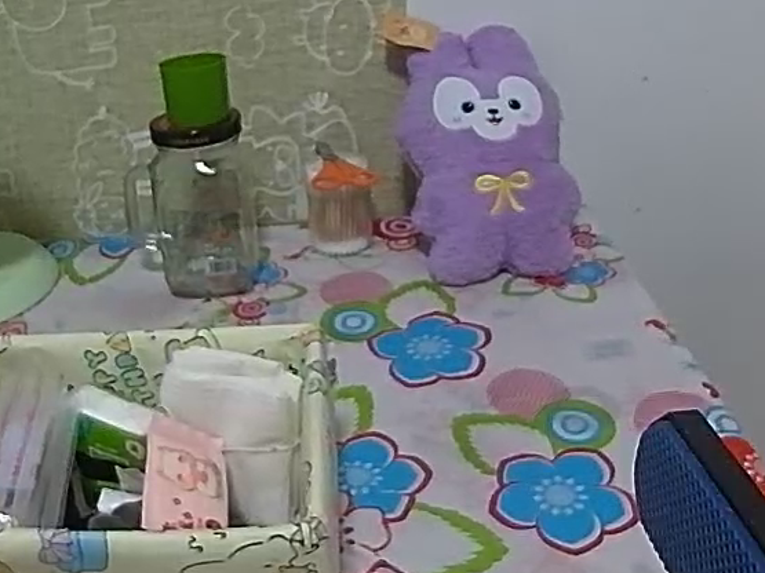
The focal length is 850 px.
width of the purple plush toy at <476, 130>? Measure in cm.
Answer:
The true width of the purple plush toy at <476, 130> is 11.8 cm.
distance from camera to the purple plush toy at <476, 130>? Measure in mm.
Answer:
The purple plush toy at <476, 130> appears at a camera distance of 667 mm.
